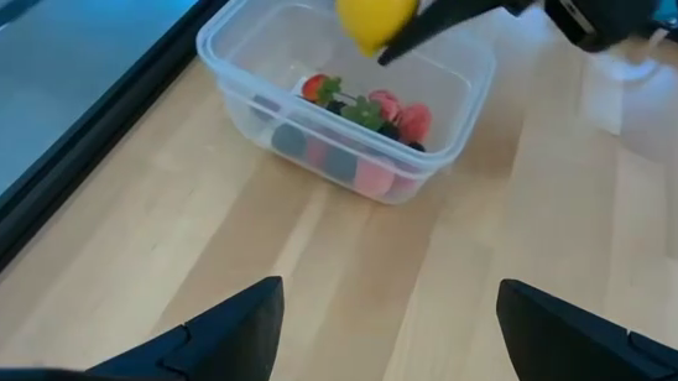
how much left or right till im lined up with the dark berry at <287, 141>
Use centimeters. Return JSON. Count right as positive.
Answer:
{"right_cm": -5.9}
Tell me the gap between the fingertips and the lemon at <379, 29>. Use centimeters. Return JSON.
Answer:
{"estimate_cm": 15.6}
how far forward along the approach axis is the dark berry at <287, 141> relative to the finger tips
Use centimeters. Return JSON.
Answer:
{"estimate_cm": 19.0}
